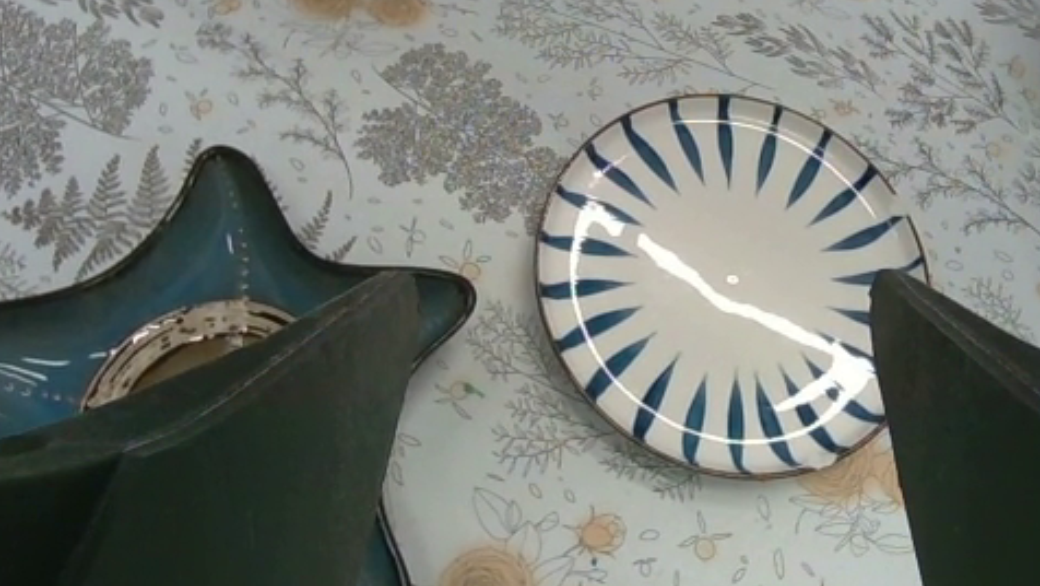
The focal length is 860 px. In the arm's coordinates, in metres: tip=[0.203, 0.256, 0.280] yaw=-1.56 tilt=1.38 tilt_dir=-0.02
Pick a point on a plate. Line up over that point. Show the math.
Plate: pixel (719, 237)
Spot straight below the gripper: (556, 510)
Error right in the image: about 0.076 m
Error up in the image: about 0.135 m
Image right, in the arm's axes = (cos(yaw), sin(yaw)) = (cos(-1.56), sin(-1.56)) = (0.011, -1.000)
Image up, in the arm's axes = (-sin(yaw), cos(yaw)) = (1.000, 0.011)
Move = error right * image right + error up * image up = 0.076 * (0.011, -1.000) + 0.135 * (1.000, 0.011) = (0.136, -0.075) m
Target = tip + move = (0.203, 0.256) + (0.136, -0.075) = (0.339, 0.181) m
Distance to move = sqrt(0.136^2 + (-0.075)^2) = 0.155 m
Already lined up (within 0.02 m)? 0.155 >= 0.02, so no
